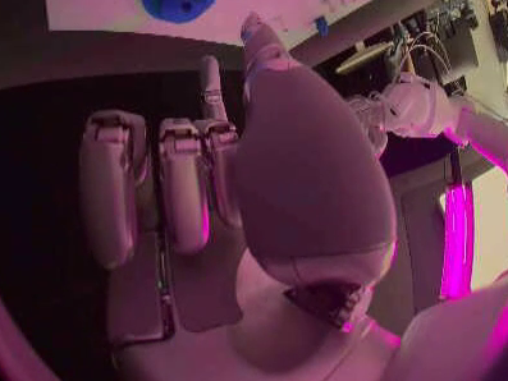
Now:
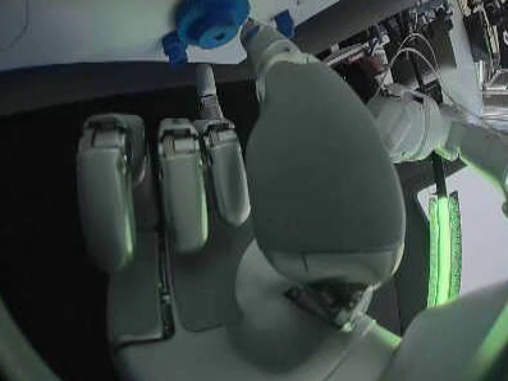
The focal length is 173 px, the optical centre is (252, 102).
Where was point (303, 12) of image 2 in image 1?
[335, 16]
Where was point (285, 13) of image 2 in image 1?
[322, 17]
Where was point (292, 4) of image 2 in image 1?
[327, 12]
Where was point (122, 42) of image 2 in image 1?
[228, 30]
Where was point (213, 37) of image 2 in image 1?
moved
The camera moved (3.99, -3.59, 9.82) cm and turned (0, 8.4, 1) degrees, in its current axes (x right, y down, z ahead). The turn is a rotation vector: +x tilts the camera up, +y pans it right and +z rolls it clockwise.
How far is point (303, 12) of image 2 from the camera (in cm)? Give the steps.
Same point in image 1: (335, 16)
Lens distortion: too large to triangulate
Estimated depth ~ 21.3 cm
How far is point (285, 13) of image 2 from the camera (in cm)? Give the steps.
Same point in image 1: (322, 17)
Lens distortion: too large to triangulate
Estimated depth ~ 19.1 cm
